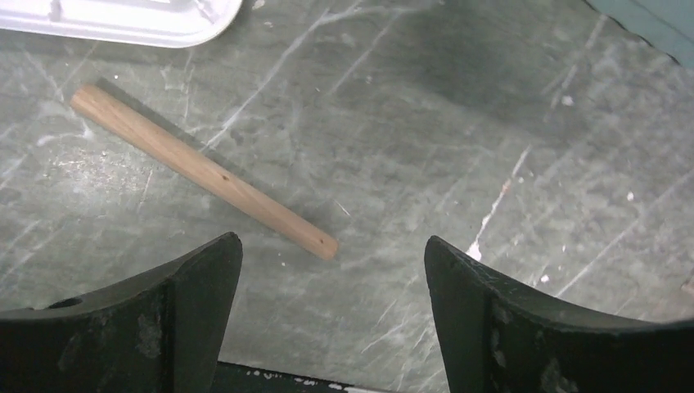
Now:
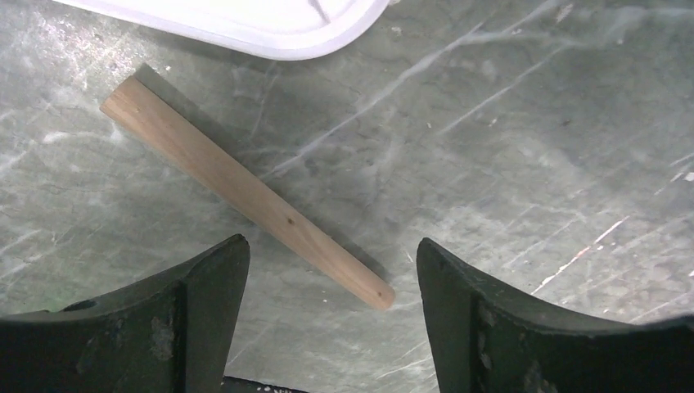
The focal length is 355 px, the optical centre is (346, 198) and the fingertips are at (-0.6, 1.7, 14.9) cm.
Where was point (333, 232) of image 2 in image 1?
[271, 193]
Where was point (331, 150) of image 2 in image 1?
[248, 121]
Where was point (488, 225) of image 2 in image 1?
[403, 170]
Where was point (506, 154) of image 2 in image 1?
[392, 103]
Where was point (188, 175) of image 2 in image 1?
[146, 157]
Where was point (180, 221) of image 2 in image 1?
[145, 199]
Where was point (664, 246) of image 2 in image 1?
[584, 171]
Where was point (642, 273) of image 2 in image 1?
[579, 202]
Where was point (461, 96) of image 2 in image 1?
[335, 62]
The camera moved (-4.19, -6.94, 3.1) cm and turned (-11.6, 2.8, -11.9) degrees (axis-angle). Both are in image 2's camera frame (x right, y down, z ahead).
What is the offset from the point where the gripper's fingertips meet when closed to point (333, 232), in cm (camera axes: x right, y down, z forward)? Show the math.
In image 1: (271, 193)
Lens distortion: small
With the camera's turn undone = (271, 193) rotated by (11.6, -2.8, 11.9) degrees = (261, 102)
Disparity in y = 102 - 232 = -130 px
Pixels from centre = 102 - 198 = -96 px
Depth = (focal length · move down - pixels from centre · move ahead) / disparity = (355 · (-6.94) - (-96) · 3.1) / (-130) = (-2463.7 - (-297.6)) / (-130) = -2166.1 / (-130) = 16.7 cm
Right of the camera = (x - centre x) · depth / focal length = (333 - 346) · 16.7 / 355 = -0.6 cm
Down from the camera = (y - centre y) · depth / focal length = (232 - 198) · 16.7 / 355 = 1.6 cm
From the fingertips = (right, down, depth) - fingertips = (-0.6, 1.6, 16.7) - (-0.6, 1.7, 14.9) = (0.0, -0.1, 1.8) cm
Would the fingertips close on that exact spot? maybe
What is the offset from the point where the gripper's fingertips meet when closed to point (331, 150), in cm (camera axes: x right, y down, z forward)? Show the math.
In image 1: (248, 121)
Lens distortion: small
With the camera's turn undone = (248, 121) rotated by (11.6, -2.8, 11.9) degrees = (249, 17)
Disparity in y = 17 - 150 = -133 px
Pixels from centre = 17 - 198 = -181 px
Depth = (focal length · move down - pixels from centre · move ahead) / disparity = (355 · (-6.94) - (-181) · 3.1) / (-133) = (-2463.7 - (-561.1)) / (-133) = -1902.6 / (-133) = 14.3 cm
Right of the camera = (x - centre x) · depth / focal length = (331 - 346) · 14.3 / 355 = -0.6 cm
Down from the camera = (y - centre y) · depth / focal length = (150 - 198) · 14.3 / 355 = -1.9 cm
From the fingertips = (right, down, depth) - fingertips = (-0.6, -1.9, 14.3) - (-0.6, 1.7, 14.9) = (0.0, -3.6, -0.6) cm
Would the fingertips close on that exact spot? no
